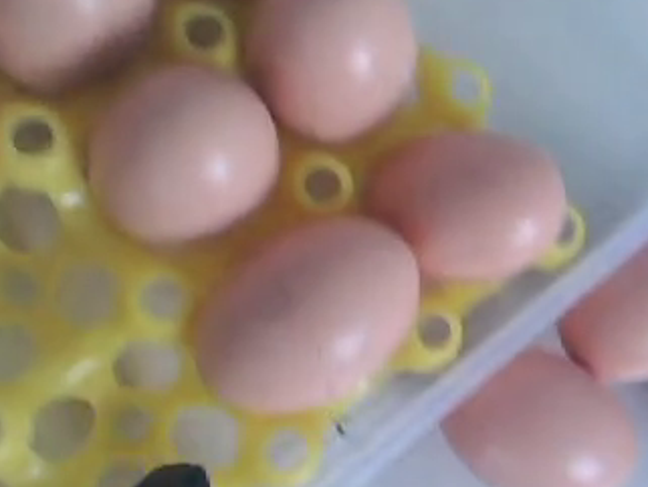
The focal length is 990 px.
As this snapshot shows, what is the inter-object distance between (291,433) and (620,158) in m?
0.151

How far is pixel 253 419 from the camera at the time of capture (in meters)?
0.240

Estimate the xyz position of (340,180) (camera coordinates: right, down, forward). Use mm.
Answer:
(4, -16, 249)

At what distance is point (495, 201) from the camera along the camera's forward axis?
0.774 feet

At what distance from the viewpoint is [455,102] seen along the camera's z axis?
260mm

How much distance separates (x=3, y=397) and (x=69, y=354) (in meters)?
0.019

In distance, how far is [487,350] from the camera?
25.9 centimetres

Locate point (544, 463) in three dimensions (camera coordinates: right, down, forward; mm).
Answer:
(57, 57, 253)

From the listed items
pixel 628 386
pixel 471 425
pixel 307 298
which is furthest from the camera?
pixel 628 386

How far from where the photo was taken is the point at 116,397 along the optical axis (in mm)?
253

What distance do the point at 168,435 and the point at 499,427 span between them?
0.084 m

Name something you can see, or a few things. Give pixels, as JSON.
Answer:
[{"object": "clear box", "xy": [638, 223]}]

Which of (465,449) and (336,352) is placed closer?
(336,352)

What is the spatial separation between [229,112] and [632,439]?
13.9 cm

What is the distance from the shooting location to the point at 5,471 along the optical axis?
23.0cm

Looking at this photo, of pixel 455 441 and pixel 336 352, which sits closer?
pixel 336 352

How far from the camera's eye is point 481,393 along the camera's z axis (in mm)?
258

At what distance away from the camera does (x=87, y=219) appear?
0.242 meters
